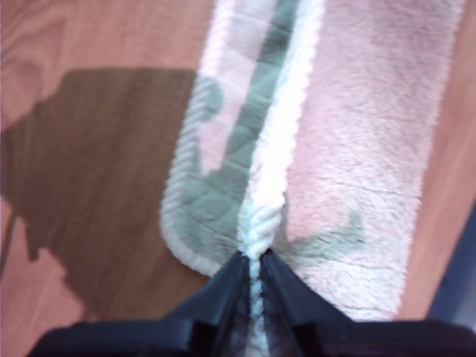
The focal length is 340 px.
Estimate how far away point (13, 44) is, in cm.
19.4
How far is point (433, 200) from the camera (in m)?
0.205
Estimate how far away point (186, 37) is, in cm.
19.9
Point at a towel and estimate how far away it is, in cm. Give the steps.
Pixel: (366, 120)
Opposite edges: (187, 112), (425, 163)
Size in pixels = sqrt((425 - 187)^2 + (163 - 112)^2) = 243 px
Actual size ≈ 14.3 cm
Distance = focal length * actual size / size in pixels = 340 * 14.3 / 243 = 20.0 cm
